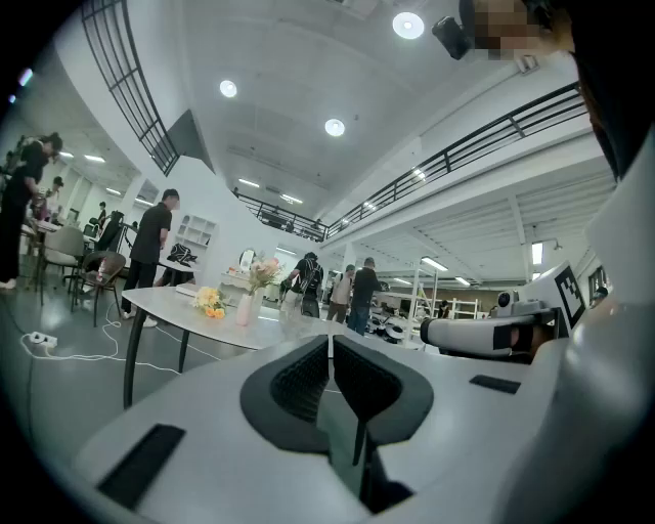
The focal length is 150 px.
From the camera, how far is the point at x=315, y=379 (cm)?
Around 8.4 cm.
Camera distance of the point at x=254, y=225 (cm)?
Depth: 363.7 cm.
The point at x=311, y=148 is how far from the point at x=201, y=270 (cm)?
Roughly 457.4 cm in a straight line.
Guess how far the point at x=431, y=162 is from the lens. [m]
About 2.227 m.
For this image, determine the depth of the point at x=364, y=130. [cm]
316.6 cm or so.
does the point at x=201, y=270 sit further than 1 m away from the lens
Yes
